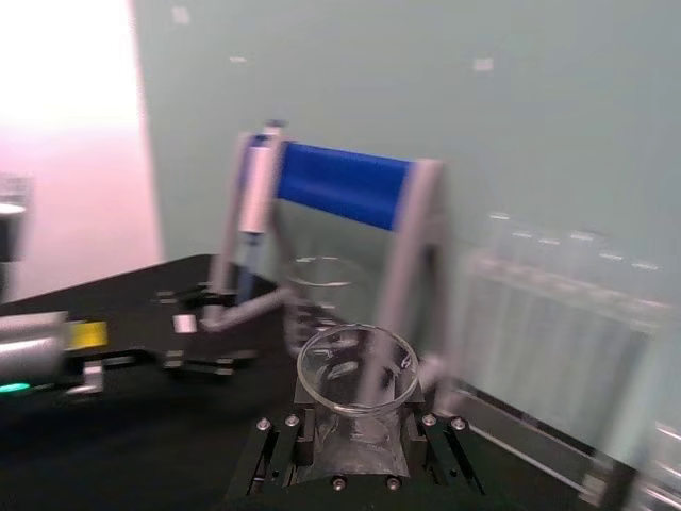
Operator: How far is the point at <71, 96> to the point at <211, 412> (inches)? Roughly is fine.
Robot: 29
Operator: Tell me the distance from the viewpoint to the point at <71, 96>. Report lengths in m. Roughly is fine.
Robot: 0.82
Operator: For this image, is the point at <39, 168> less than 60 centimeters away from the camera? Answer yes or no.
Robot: No.
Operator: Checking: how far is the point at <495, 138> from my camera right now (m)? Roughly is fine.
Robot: 0.42
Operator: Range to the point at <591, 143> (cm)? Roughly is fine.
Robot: 36
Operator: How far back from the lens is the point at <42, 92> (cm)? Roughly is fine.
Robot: 79
